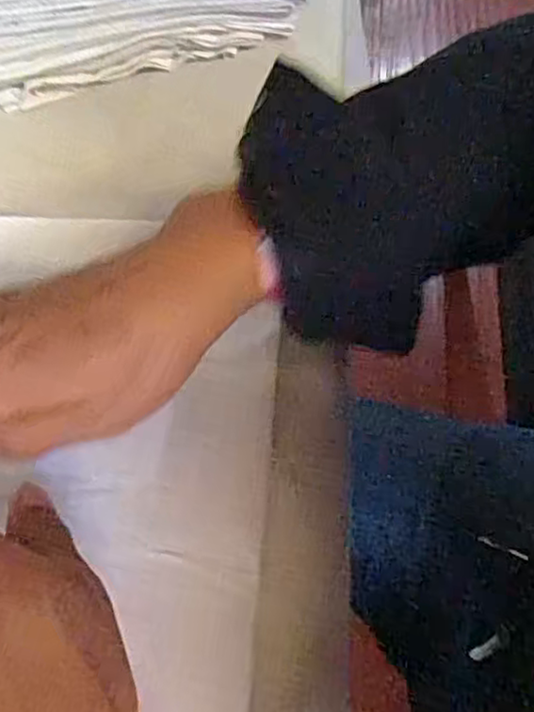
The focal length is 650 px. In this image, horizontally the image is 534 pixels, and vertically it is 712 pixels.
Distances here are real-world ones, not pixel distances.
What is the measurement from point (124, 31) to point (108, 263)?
28.2cm

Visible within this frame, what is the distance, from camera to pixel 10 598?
0.228 m

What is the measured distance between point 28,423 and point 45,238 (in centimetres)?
18.6

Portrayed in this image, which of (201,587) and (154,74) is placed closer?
(201,587)

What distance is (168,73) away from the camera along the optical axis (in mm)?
494

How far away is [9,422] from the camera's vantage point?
0.261 m

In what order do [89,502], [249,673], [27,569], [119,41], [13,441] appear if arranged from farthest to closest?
[119,41]
[89,502]
[249,673]
[13,441]
[27,569]

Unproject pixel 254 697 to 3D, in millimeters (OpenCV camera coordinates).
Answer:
(-6, 141, 293)

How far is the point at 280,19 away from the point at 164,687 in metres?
0.453

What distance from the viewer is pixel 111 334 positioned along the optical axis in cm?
25.2

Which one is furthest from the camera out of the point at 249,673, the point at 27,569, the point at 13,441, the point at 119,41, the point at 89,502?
the point at 119,41

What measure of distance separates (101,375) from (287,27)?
0.375 metres

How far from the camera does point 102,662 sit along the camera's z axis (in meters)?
0.224

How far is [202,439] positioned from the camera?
0.349 m

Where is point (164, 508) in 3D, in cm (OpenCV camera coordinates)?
(-5.1, 7.3, 32.6)

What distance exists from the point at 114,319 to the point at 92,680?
0.122 metres

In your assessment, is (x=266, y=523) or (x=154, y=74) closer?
(x=266, y=523)

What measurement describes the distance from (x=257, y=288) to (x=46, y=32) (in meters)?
0.323

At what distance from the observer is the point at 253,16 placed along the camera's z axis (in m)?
0.479

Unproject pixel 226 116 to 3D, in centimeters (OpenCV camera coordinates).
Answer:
(-3.3, -20.1, 52.2)

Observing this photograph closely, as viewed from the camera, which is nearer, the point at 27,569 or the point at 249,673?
the point at 27,569

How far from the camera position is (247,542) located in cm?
32.2

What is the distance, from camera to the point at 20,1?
422 mm
